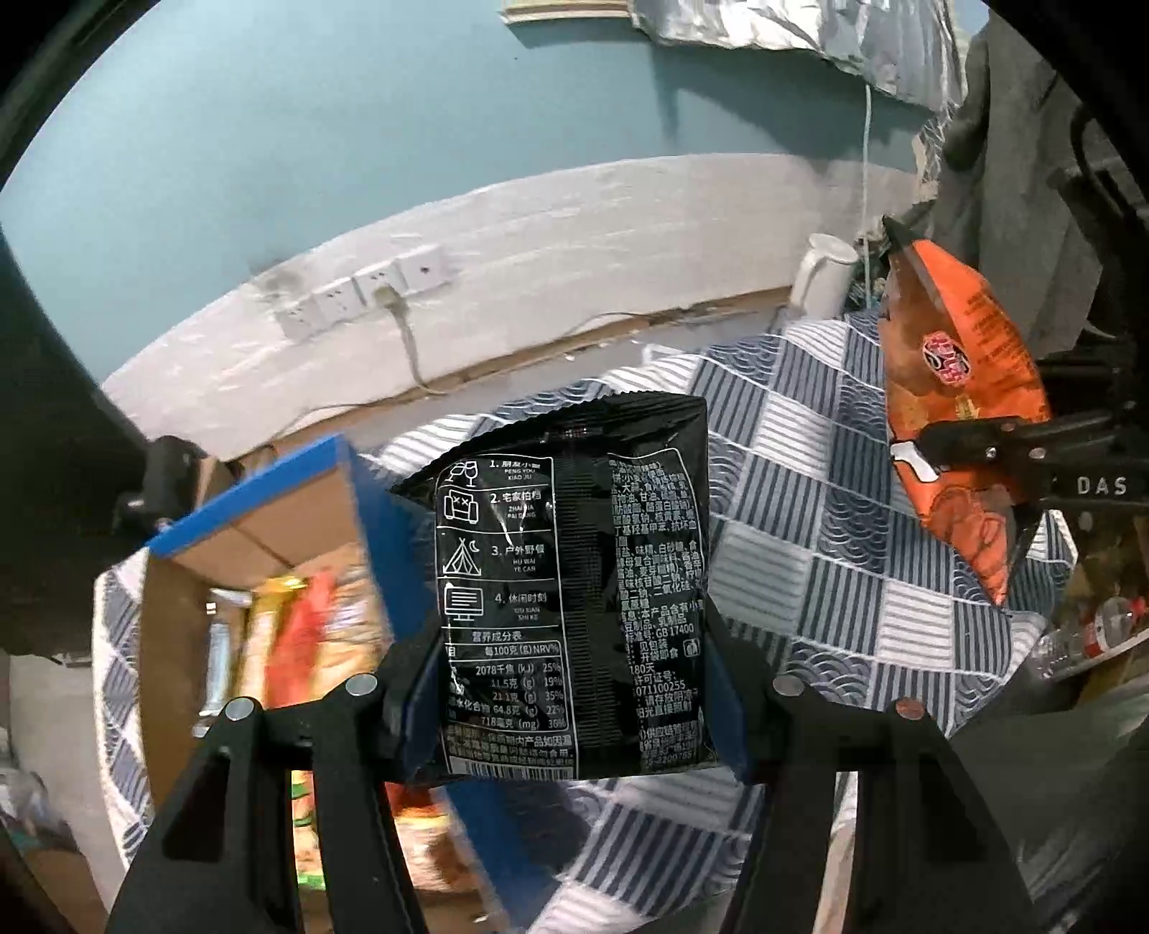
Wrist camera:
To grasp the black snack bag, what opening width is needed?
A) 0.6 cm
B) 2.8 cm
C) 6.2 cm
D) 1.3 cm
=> C
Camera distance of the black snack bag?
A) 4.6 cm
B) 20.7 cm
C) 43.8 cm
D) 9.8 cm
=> D
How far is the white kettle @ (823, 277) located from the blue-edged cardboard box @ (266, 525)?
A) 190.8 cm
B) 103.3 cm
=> B
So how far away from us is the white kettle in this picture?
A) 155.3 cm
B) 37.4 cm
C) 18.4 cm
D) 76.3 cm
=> D
